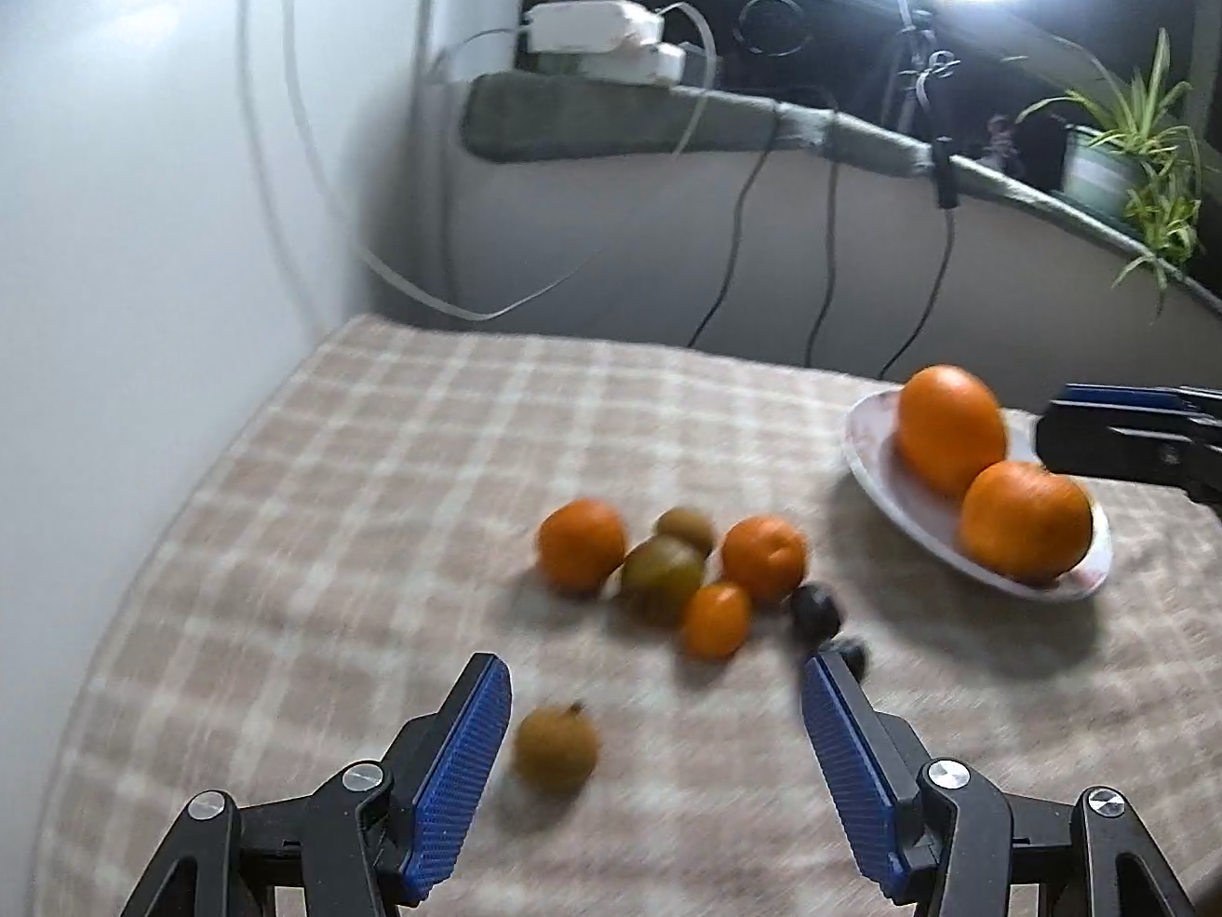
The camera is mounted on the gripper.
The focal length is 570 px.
the tiny oval orange fruit located at (714,621)_width: 1.0 inches
the small brown fruit located at (557,748) distance from lens: 6.2 inches
further back: the white plate located at (866,446) or the checked cloth located at (298,546): The white plate
